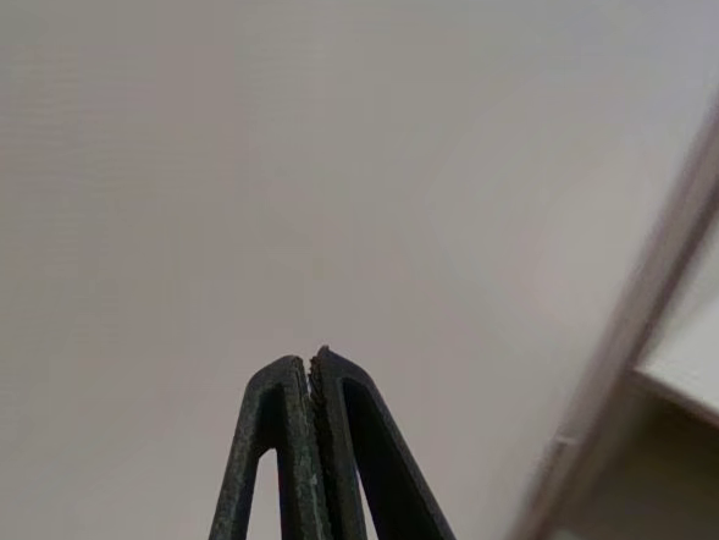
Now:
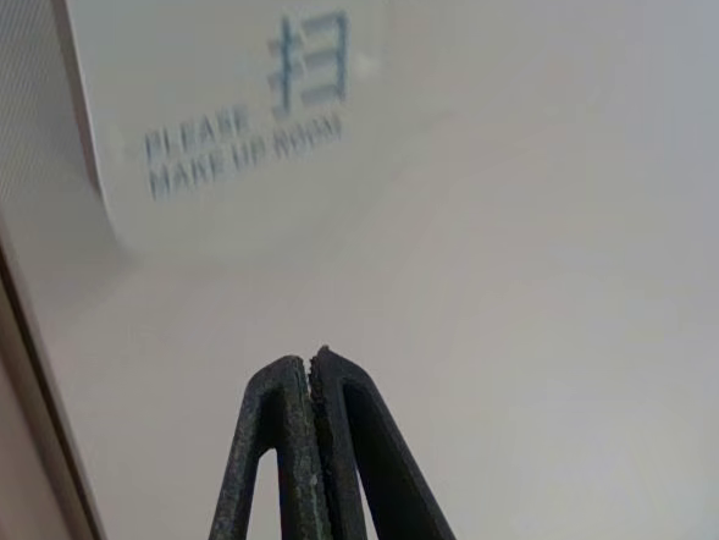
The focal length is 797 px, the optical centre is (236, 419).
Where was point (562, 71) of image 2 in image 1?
[106, 377]
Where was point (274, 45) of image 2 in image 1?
out of view
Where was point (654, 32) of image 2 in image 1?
[213, 305]
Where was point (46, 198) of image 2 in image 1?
out of view
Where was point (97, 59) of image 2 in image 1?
out of view
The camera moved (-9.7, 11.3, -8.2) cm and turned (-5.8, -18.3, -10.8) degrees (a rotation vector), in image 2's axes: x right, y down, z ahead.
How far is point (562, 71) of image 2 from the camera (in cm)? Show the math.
In image 1: (106, 377)
Lens distortion: small
With the camera's turn undone = (106, 377) rotated by (5.8, 18.3, 10.8) degrees = (380, 295)
Disparity in y = 295 - 71 = 224 px
Pixels from centre = 295 - 419 = -124 px
Depth = (focal length * move down - pixels from centre * move ahead) / disparity = (797 * 11.3 - (-124) * (-8.2)) / 224 = (9006.1 - 1016.8) / 224 = 7989.3 / 224 = 35.7 cm
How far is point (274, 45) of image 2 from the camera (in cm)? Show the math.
In image 1: out of view, so can't triangulate
Estimated depth ≈ 22.3 cm
